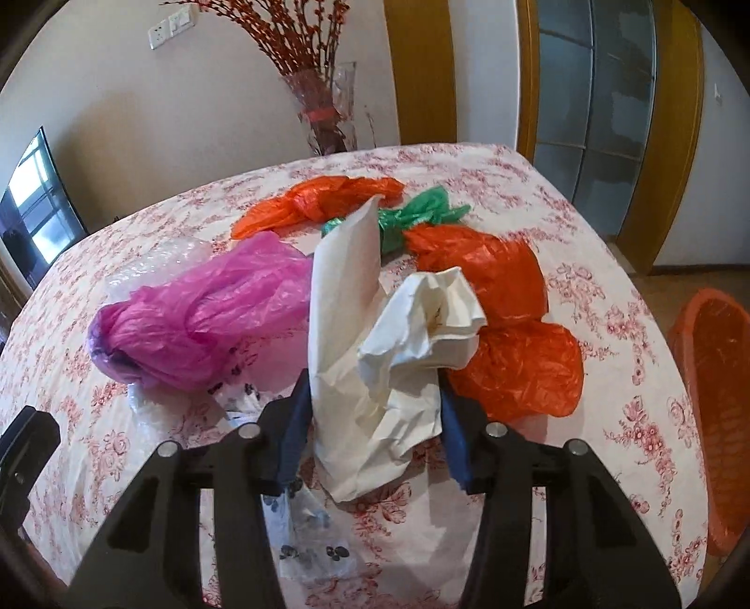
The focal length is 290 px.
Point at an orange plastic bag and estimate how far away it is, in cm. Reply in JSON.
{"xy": [326, 197], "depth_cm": 22.4}
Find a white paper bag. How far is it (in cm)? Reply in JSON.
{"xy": [371, 421], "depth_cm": 9.5}
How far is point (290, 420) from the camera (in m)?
0.081
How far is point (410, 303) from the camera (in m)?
0.083
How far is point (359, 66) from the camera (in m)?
0.546
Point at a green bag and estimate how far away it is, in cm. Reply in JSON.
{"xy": [431, 206], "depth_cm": 20.5}
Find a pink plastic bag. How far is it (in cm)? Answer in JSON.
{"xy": [176, 332], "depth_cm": 10.3}
